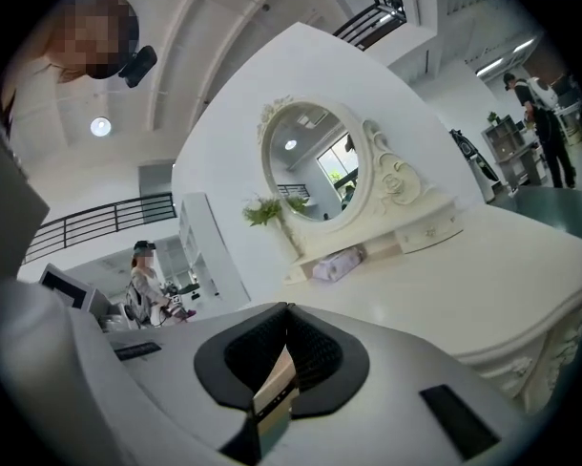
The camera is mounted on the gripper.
Input: Ranking the flowers at pixel [264, 212] and the packet at pixel [338, 265] by distance from the camera, which comes out farther?
Output: The flowers is further away.
Input: Is point [181, 167] nearer to the point the photo was taken from than point [212, 161]? (Y/N)
Output: N.
Input: Depth estimate for point [163, 269], please.
Output: Approximately 268.2 cm.
Input: Find the depth of point [339, 247].
Output: It's about 45.7 cm away.
